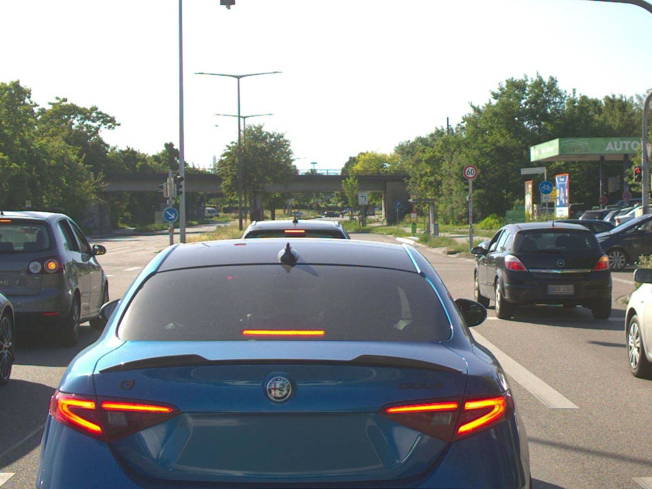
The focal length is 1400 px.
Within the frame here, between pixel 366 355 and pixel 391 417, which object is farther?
pixel 366 355

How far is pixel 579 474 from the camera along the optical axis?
8379mm

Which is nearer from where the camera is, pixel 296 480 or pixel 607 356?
pixel 296 480

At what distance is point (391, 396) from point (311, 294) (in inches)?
27.8

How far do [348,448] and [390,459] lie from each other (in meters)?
0.16

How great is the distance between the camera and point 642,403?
11785 millimetres

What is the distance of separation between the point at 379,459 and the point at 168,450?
0.70 meters

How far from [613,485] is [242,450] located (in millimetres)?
3960

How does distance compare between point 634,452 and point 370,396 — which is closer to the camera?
point 370,396

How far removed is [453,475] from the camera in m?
4.63

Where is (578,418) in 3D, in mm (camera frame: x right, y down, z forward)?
(1934, 1328, 10695)

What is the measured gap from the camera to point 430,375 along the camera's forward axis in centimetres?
477

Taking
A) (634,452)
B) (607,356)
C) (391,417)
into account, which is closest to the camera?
(391,417)

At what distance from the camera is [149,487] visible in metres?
4.62

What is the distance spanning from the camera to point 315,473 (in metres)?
4.58

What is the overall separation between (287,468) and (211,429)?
0.28 m

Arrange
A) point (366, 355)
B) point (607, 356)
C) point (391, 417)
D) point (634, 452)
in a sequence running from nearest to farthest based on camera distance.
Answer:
point (391, 417) → point (366, 355) → point (634, 452) → point (607, 356)

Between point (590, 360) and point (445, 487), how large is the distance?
11037mm

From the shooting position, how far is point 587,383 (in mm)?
13080

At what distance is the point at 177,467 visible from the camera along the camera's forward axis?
183 inches

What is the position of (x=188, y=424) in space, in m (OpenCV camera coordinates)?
(-0.45, 0.59, 4.59)

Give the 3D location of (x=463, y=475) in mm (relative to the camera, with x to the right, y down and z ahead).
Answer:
(458, 762, 4632)

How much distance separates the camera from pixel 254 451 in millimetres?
4680
